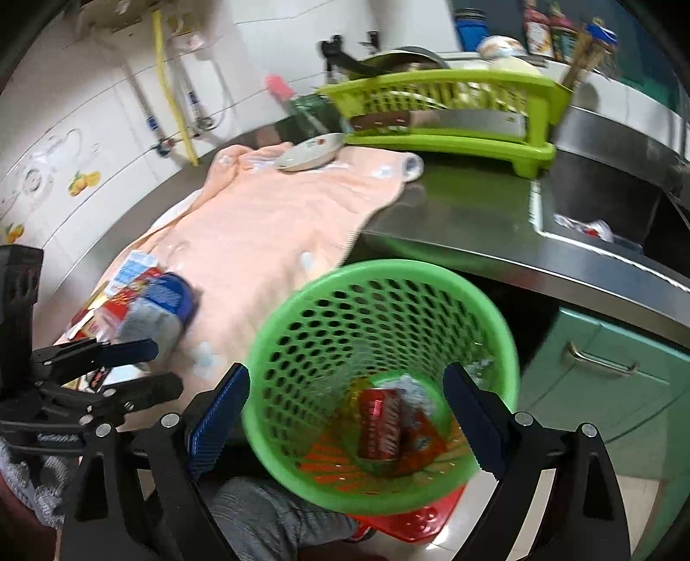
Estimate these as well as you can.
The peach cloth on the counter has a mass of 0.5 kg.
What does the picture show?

A gripper is held over a basket with some items inside, in a kitchen with a cloth-covered counter, a dish rack and a sink.

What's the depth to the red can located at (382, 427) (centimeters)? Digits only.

33

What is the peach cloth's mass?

0.5 kg

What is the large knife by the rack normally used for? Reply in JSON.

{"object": "large knife", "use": "cutting and chopping food"}

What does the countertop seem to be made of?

It seems to be made of stainless steel.

